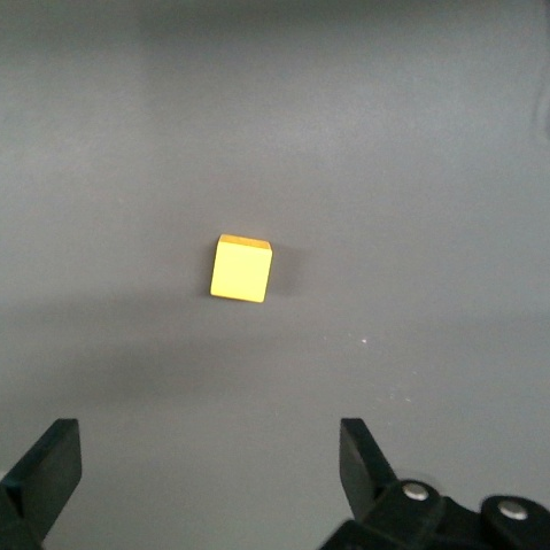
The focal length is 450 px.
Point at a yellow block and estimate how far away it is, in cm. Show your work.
Position in the image: (241, 258)
Opposite edges: (215, 264), (267, 272)
Span in pixels = sqrt((267 - 215)^2 + (272 - 264)^2) = 53 px
Physical span ≈ 4.7 cm
Depth = focal length * physical span / span in pixels = 450 * 4.7 / 53 = 39.9 cm
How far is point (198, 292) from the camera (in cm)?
46.1
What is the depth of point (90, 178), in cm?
43.6
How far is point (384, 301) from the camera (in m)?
0.460
